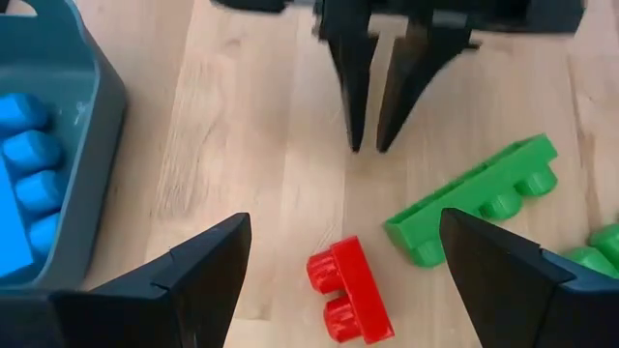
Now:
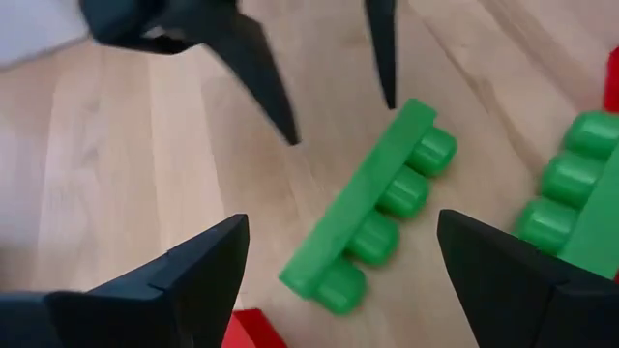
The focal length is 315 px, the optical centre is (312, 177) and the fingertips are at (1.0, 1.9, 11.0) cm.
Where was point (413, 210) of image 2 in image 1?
[501, 219]
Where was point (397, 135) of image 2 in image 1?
[516, 161]
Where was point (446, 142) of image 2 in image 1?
[548, 182]
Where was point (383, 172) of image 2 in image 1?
[493, 185]
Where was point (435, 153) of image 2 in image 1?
[536, 186]
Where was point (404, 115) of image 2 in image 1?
[531, 146]
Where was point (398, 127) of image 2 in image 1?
[521, 154]
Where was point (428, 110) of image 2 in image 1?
[552, 150]
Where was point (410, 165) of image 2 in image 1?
[516, 187]
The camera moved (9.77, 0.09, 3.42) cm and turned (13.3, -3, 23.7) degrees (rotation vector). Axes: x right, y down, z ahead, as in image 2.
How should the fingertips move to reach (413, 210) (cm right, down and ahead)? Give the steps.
In image 1: (501, 219)
Lens distortion: small
With the camera's turn undone = (501, 219) rotated by (-13.3, 3, -23.7) degrees = (546, 207)
Parallax in x = 546 - 413 = 133 px
Pixels from centre = 546 - 312 = 234 px
Depth = (focal length × move right - pixels from centre × move ahead) / parallax = (315 × 9.77 - 234 × 3.42) / 133 = (3077.55 - 800.28) / 133 = 2277.27 / 133 = 17.1 cm
Right of the camera = (x - centre x) × depth / focal length = (413 - 312) × 17.1 / 315 = 5.5 cm
Down from the camera = (y - centre y) × depth / focal length = (210 - 177) × 17.1 / 315 = 1.8 cm
Offset = (right, down, depth) - fingertips = (5.5, 1.8, 17.1) - (1.0, 1.9, 11.0) = (4.5, -0.1, 6.1) cm
Between the fingers? no
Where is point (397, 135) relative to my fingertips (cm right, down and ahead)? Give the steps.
In image 1: (516, 161)
Lens distortion: small
With the camera's turn undone = (516, 161) rotated by (-13.3, 3, -23.7) degrees = (527, 147)
Parallax in x = 527 - 397 = 130 px
Pixels from centre = 527 - 312 = 215 px
Depth = (focal length × move right - pixels from centre × move ahead) / parallax = (315 × 9.77 - 215 × 3.42) / 130 = (3077.55 - 735.3) / 130 = 2342.25 / 130 = 18.0 cm
Right of the camera = (x - centre x) × depth / focal length = (397 - 312) × 18.0 / 315 = 4.9 cm
Down from the camera = (y - centre y) × depth / focal length = (135 - 177) × 18.0 / 315 = -2.4 cm
Offset = (right, down, depth) - fingertips = (4.9, -2.4, 18.0) - (1.0, 1.9, 11.0) = (3.9, -4.3, 7.0) cm
Between the fingers? no
